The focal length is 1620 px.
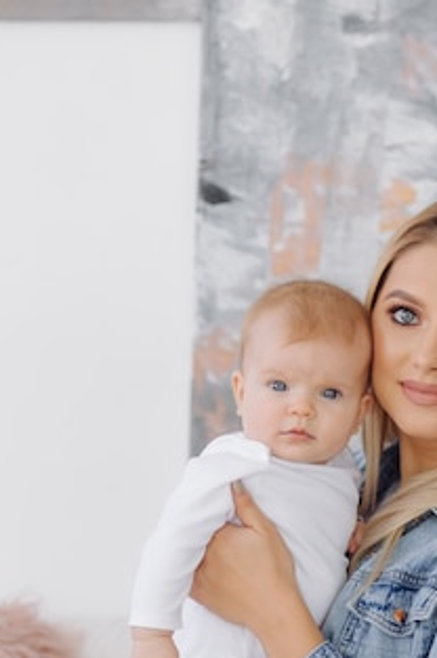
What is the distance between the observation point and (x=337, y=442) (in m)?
1.85

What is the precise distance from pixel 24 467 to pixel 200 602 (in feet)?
3.65

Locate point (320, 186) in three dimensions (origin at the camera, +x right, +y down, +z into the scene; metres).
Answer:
(0.17, -0.24, 2.73)

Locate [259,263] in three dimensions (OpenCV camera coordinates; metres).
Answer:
(0.07, -0.11, 2.75)

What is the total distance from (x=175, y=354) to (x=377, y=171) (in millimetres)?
467

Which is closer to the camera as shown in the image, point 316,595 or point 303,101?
point 316,595

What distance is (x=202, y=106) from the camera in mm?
2740

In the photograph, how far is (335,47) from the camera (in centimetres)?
271

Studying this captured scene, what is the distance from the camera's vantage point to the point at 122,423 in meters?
2.83

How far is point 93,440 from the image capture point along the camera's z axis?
2.84m

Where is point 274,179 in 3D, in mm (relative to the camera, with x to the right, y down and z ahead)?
(94, -251, 2734)

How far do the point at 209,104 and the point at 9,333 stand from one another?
530 mm

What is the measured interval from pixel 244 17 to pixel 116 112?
274mm

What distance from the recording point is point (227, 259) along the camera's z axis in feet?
9.04

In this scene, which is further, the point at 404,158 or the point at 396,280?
the point at 404,158

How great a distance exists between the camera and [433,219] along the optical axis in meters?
1.85

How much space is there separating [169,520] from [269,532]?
114mm

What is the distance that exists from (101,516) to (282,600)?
45.6 inches

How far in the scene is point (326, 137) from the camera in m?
2.72

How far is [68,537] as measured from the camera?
286cm

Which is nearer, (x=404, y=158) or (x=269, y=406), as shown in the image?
(x=269, y=406)
